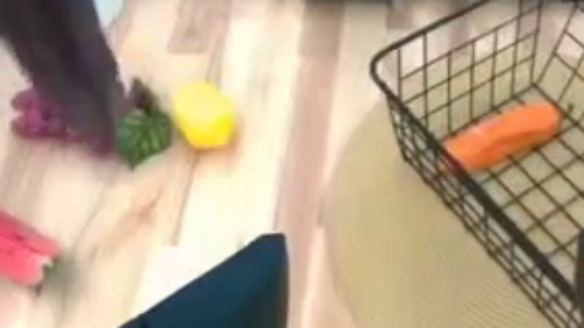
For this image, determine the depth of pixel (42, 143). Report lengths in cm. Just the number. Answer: 64.0
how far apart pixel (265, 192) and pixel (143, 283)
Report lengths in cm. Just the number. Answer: 12.4
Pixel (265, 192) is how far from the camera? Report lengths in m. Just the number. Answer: 0.590
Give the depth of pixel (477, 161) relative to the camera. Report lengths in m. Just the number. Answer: 0.560
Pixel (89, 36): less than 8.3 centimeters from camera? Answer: no
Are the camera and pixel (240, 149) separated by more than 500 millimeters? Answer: yes
